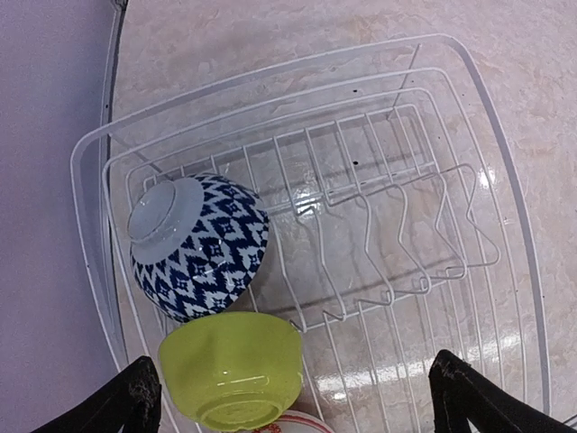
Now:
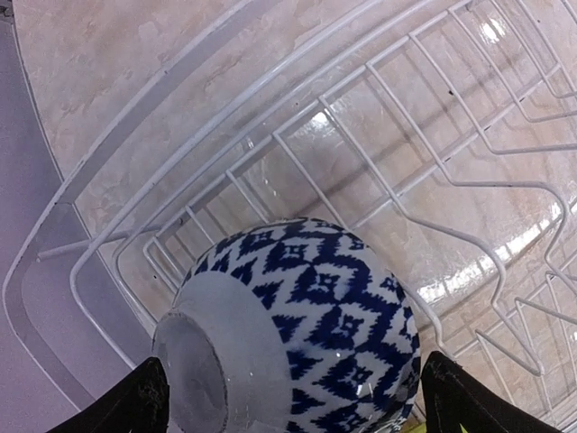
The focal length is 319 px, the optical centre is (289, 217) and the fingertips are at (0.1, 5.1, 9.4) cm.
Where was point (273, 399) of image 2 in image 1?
[187, 221]
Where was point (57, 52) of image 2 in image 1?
[144, 50]
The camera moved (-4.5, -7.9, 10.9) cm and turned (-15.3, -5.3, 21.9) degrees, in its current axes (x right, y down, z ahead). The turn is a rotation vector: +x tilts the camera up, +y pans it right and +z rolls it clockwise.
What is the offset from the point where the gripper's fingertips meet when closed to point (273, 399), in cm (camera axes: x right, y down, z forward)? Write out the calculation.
In image 1: (187, 221)
Lens distortion: too large to triangulate
Estimated depth ≈ 8.0 cm
Right of the camera ≈ -0.5 cm
Down from the camera ≈ 5.1 cm
From the fingertips = (right, down, depth) - fingertips = (-0.5, 5.1, 8.0) - (0.1, 5.1, 9.4) = (-0.6, 0.0, -1.4) cm
Between the fingers? yes
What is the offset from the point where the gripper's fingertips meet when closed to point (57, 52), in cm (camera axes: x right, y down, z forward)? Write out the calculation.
In image 1: (144, 50)
Lens distortion: too large to triangulate
Estimated depth ≈ 17.9 cm
Right of the camera ≈ -18.2 cm
Down from the camera ≈ -12.8 cm
From the fingertips = (right, down, depth) - fingertips = (-18.2, -12.8, 17.9) - (0.1, 5.1, 9.4) = (-18.3, -17.9, 8.5) cm
Between the fingers? no
